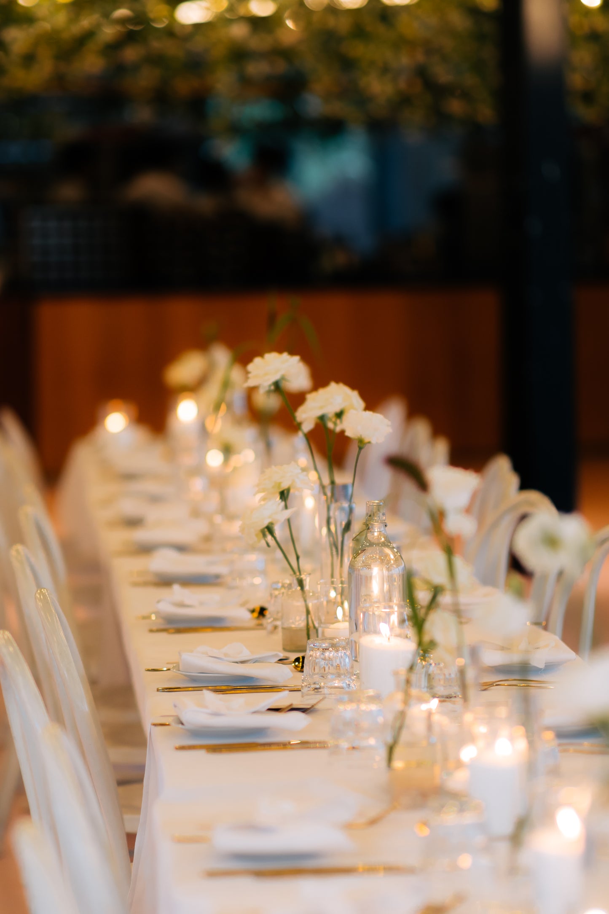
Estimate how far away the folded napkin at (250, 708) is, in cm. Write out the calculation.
Opposite edges: (176, 714), (305, 714)
Real size ≈ 18.9 cm
Size in the image = 305 - 176 = 129 px
Focal length ≈ 2630 px
Distance from the camera = focal length × real size / size in the image = 2630 × 18.9 / 129 = 385.3 cm
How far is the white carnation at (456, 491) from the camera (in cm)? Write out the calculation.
Opposite edges: (427, 480), (480, 480)
Real size ≈ 7.0 cm
Size in the image = 480 - 427 = 53 px
Distance from the camera = focal length × real size / size in the image = 2630 × 7.0 / 53 = 347.4 cm
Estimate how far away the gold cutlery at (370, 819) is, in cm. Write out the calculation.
Opposite edges: (347, 828), (397, 806)
Real size ≈ 7.4 cm
Size in the image = √((397 - 347)² + (828 - 806)²) = 55 px
Distance from the camera = focal length × real size / size in the image = 2630 × 7.4 / 55 = 353.9 cm
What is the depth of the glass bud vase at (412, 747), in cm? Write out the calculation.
Opposite edges: (409, 671), (413, 808)
Real size ≈ 19.0 cm
Size in the image = √((413 - 409)² + (808 - 671)²) = 137 px
Distance from the camera = focal length × real size / size in the image = 2630 × 19.0 / 137 = 364.7 cm
